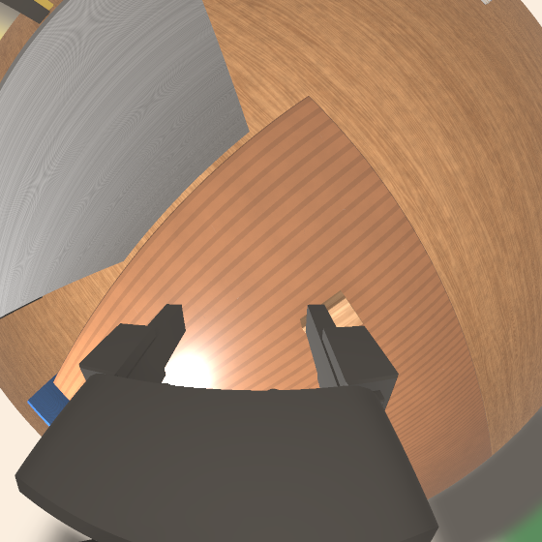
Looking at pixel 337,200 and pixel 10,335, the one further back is pixel 10,335.
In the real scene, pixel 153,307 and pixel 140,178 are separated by 47 centimetres, point to point.
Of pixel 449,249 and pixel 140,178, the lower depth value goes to pixel 140,178.
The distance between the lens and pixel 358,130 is 91 centimetres.
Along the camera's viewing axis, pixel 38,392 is 35 centimetres out.
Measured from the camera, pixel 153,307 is 34 centimetres away.
